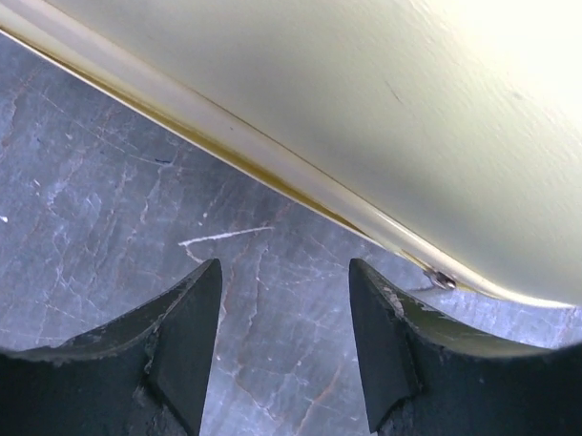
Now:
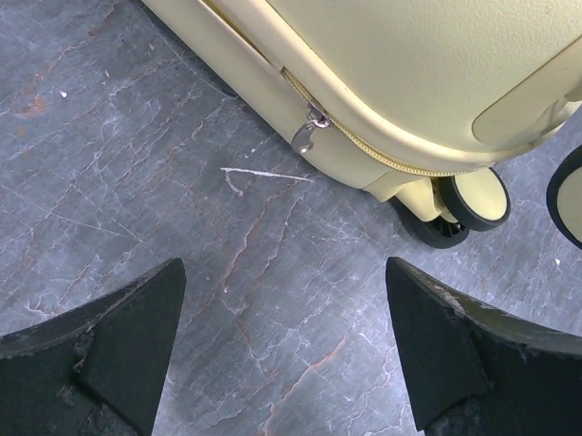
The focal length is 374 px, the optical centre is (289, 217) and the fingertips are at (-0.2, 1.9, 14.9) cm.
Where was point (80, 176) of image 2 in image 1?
[52, 295]
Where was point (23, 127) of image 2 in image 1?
out of view
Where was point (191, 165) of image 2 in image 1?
[150, 250]
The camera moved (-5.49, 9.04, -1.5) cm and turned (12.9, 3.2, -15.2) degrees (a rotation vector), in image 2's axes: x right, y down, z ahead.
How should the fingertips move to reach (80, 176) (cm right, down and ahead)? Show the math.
In image 1: (52, 295)
Lens distortion: small
With the camera's turn undone = (52, 295) rotated by (-12.9, -3.2, 15.2) degrees = (-18, 316)
Parallax in y = 316 − 176 = 140 px
Pixels from centre = 316 − 217 = 99 px
Depth = (focal length × move down − pixels from centre × move ahead) ÷ parallax = (374 × 9.04 − 99 × (-1.5)) ÷ 140 = (3380.96 − (-148.5)) ÷ 140 = 3529.46 ÷ 140 = 25.2 cm
Right of the camera = (x − centre x) × depth ÷ focal length = (80 − 289) × 25.2 ÷ 374 = -14.1 cm
Down from the camera = (y − centre y) × depth ÷ focal length = (176 − 217) × 25.2 ÷ 374 = -2.8 cm
Offset = (right, down, depth) − fingertips = (-14.1, -2.8, 25.2) − (-0.2, 1.9, 14.9) = (-13.9, -4.7, 10.3) cm
Is that point where the fingertips would close? no
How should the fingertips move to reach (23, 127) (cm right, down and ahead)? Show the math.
In image 1: out of view, so can't triangulate
Depth ≈ 25.1 cm
Right of the camera ≈ -18.1 cm
Down from the camera ≈ -6.2 cm
Offset = (right, down, depth) − fingertips = (-18.1, -6.2, 25.1) − (-0.2, 1.9, 14.9) = (-17.9, -8.1, 10.2) cm
Is that point where the fingertips would close? no
